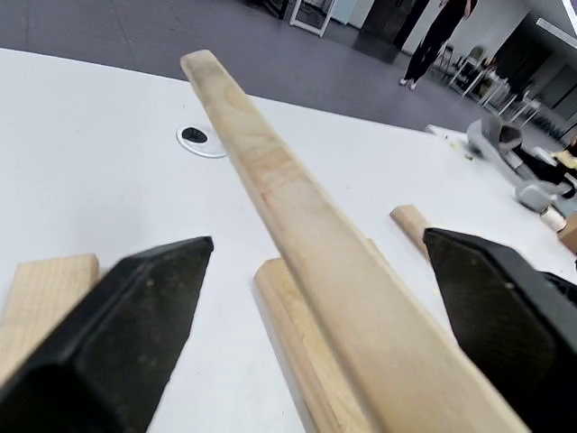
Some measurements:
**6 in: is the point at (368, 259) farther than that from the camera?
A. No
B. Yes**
A. No

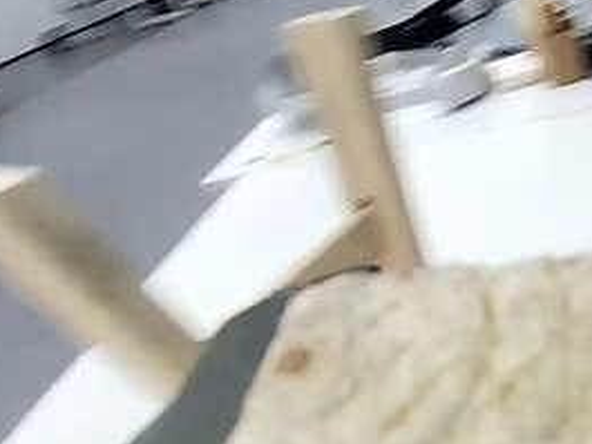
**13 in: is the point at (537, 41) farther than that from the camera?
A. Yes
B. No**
A. Yes

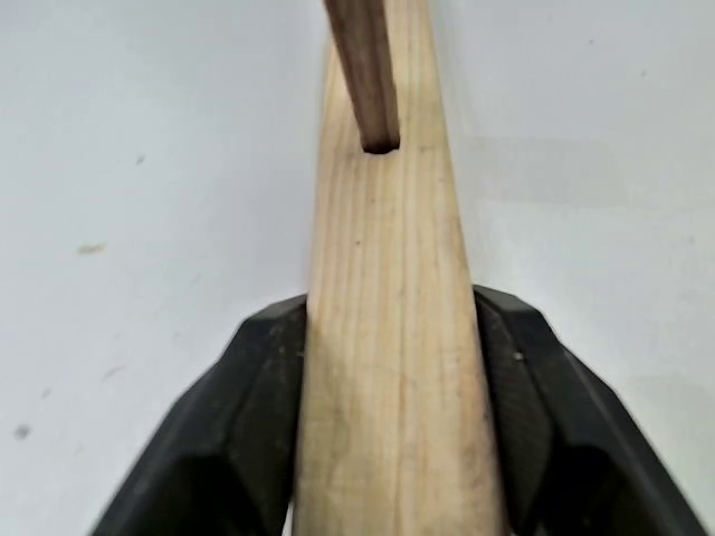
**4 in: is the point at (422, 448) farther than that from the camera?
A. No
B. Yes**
A. No

